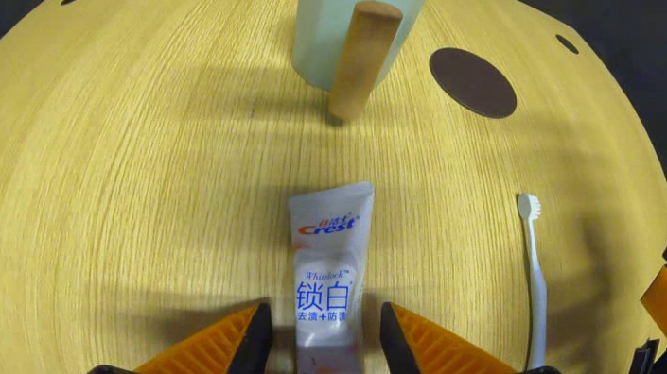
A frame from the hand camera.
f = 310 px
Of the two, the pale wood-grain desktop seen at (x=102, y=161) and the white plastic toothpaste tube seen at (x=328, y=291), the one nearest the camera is the white plastic toothpaste tube.
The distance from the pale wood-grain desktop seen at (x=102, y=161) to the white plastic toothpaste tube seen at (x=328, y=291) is 182 mm.
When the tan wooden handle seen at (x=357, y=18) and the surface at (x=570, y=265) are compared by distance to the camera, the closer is the tan wooden handle seen at (x=357, y=18).
